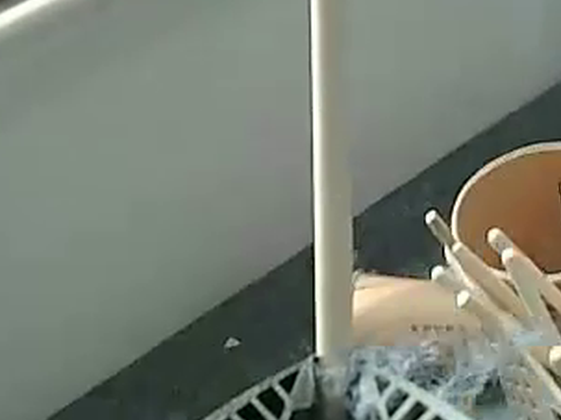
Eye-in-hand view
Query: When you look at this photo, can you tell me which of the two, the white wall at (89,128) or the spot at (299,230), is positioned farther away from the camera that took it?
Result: the spot at (299,230)
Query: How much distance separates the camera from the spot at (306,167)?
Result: 23.7 inches
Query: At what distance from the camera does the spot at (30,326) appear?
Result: 21.9 inches
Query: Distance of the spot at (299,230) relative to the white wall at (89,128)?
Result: 7.1 inches
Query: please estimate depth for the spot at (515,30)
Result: 25.0 inches
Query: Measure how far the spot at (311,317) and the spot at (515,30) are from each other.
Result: 10.7 inches
